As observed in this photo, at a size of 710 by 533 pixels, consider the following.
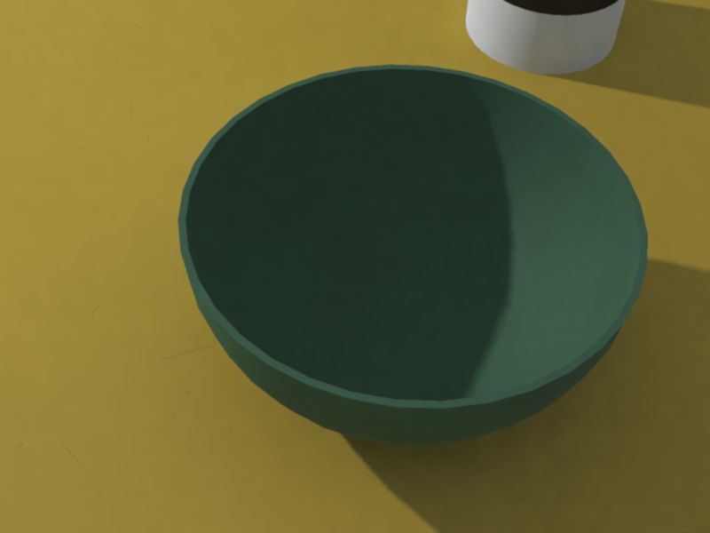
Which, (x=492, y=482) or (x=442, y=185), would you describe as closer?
(x=492, y=482)

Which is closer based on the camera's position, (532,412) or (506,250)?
(532,412)

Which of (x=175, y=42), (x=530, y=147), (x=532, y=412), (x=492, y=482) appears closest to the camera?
(x=532, y=412)

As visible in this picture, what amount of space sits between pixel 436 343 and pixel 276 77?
0.201 meters

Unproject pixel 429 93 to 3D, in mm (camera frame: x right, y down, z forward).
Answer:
(34, -78, 495)

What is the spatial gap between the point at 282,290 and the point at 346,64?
17.8cm

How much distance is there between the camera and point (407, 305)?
0.496 metres

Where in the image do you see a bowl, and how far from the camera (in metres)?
(411,250), 0.514 metres

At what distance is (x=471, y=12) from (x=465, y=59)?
1.09 inches

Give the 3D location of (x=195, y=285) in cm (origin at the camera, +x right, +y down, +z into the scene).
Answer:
(-5.9, 0.7, 40.1)

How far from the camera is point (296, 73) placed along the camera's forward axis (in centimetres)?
60.7

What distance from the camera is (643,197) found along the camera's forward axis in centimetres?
55.2

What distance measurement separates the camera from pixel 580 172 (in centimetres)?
47.2

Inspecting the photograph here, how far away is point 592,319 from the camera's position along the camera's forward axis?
17.60 inches

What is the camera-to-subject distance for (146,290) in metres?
0.501

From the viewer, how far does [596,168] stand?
46.2 centimetres

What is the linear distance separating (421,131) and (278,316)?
0.360 feet

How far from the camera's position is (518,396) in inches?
14.77
